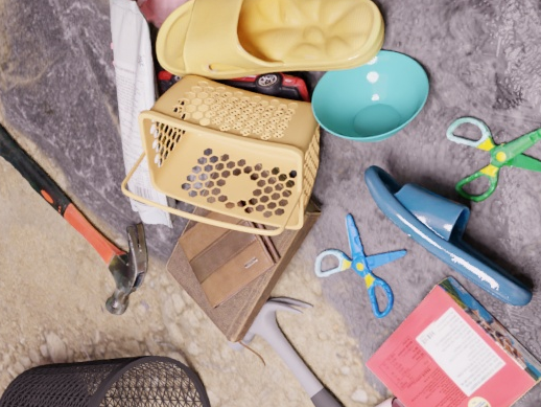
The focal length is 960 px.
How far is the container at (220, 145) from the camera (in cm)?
102.8
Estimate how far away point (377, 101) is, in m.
0.986
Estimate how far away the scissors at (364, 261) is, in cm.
110.4
